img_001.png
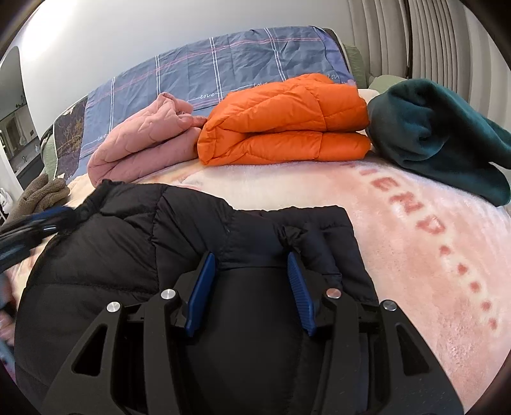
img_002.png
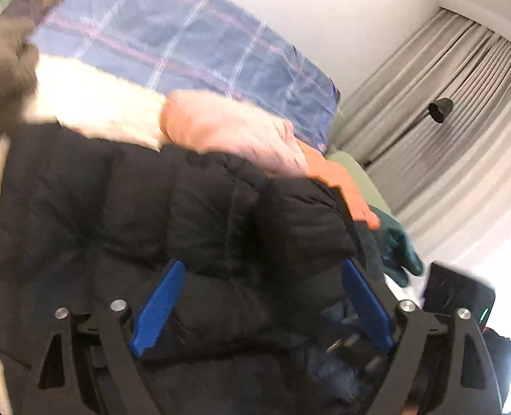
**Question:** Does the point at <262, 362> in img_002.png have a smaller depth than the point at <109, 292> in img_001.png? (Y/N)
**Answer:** N

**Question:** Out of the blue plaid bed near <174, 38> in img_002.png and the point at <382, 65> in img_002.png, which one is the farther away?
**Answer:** The point at <382, 65> in img_002.png

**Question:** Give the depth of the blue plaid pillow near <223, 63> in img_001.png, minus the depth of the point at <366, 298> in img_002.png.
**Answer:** 0.671 metres

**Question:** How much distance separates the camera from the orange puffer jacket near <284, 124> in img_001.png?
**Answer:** About 0.209 metres

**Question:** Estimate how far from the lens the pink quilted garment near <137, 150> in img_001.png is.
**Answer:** About 0.274 metres

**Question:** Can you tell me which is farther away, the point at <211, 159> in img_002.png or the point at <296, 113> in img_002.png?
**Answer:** The point at <296, 113> in img_002.png

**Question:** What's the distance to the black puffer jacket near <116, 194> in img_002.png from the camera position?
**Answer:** About 0.167 metres

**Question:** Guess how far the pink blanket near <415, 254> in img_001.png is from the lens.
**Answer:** About 0.104 metres

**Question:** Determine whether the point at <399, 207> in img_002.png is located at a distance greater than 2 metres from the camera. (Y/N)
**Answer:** N

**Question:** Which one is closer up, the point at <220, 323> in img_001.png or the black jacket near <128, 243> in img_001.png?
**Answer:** The point at <220, 323> in img_001.png

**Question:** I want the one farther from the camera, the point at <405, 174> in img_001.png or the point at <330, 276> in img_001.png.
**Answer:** The point at <405, 174> in img_001.png

